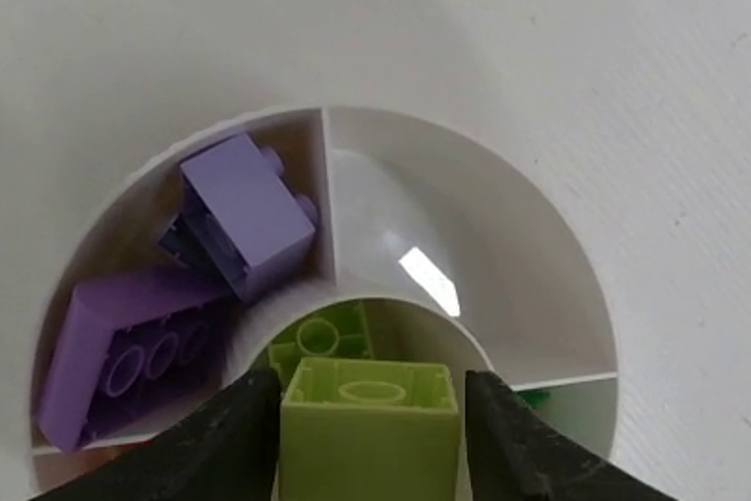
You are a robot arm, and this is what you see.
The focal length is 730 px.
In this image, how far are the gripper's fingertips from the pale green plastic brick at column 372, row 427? ~26 mm
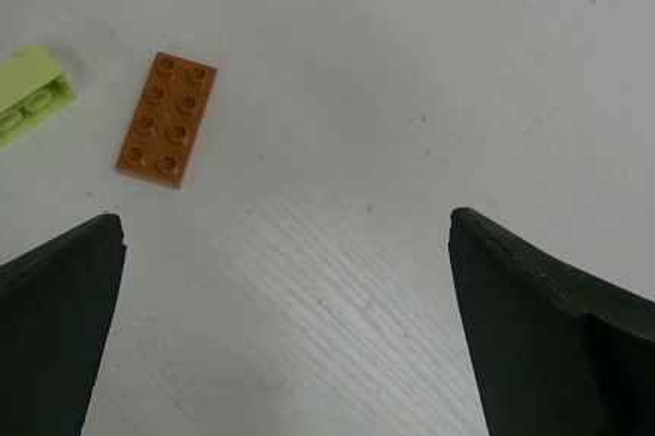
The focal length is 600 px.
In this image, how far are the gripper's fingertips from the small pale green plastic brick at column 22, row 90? ~170 mm
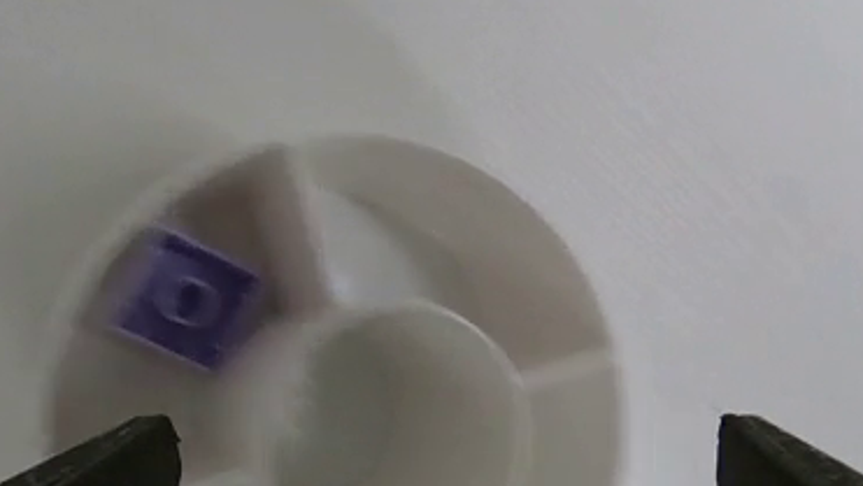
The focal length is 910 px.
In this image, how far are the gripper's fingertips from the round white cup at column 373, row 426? ~150 mm
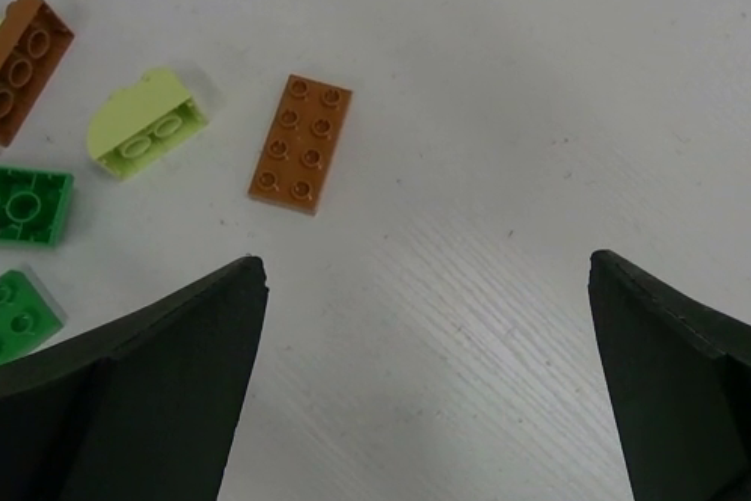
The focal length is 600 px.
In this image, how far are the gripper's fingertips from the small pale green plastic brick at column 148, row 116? ~168 mm
